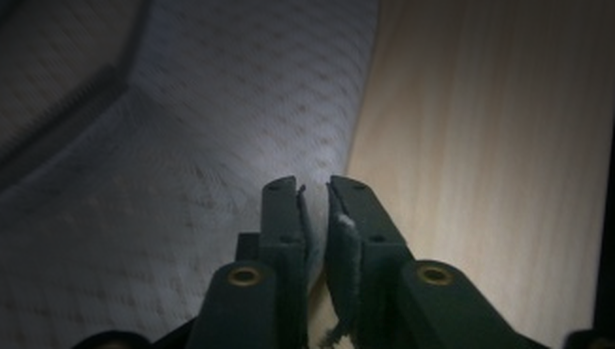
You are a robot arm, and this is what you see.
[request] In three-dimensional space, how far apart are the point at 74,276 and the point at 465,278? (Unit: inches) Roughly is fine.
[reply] 3
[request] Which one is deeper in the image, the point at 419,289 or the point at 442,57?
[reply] point at 442,57
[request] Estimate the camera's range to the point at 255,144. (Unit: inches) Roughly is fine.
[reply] 4
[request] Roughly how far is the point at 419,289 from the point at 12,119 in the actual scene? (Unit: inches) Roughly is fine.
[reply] 5
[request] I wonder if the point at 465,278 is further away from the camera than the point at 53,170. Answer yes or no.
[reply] no
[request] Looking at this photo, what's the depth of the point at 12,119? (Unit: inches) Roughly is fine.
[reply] 5
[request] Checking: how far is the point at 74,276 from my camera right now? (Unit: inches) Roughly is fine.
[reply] 4
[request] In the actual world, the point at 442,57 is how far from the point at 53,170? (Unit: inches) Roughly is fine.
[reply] 5
